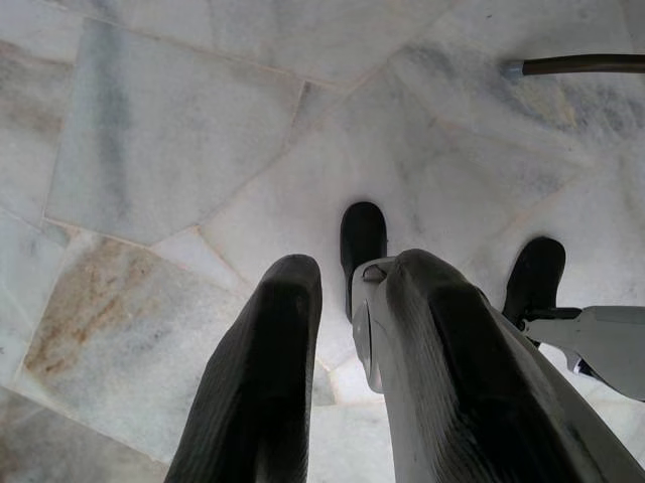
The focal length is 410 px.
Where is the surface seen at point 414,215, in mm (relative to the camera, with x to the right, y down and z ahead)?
(142, -40, 656)

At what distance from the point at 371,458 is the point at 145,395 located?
40.1 centimetres

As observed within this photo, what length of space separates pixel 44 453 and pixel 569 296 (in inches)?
36.88

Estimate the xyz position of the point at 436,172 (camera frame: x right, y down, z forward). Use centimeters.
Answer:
(17.6, -10.9, 64.9)

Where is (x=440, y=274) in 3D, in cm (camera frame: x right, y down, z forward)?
(2.3, 0.7, 8.1)

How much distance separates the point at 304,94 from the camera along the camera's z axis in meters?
0.638

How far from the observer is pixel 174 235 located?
2.184ft

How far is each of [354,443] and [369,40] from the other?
0.659 m

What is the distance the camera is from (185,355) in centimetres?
68.7

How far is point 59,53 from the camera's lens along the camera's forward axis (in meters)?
0.641

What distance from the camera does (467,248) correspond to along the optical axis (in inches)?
26.03

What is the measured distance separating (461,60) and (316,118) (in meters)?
0.240

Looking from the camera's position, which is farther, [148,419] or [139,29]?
[148,419]

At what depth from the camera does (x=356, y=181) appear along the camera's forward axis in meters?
0.652

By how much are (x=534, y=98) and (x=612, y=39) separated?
0.144 meters

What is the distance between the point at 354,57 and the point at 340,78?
1.52 inches

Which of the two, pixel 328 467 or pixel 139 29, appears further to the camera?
pixel 328 467

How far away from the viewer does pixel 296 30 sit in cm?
62.8

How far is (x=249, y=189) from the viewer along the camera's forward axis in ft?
2.149

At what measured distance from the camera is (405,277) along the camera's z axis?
86 millimetres
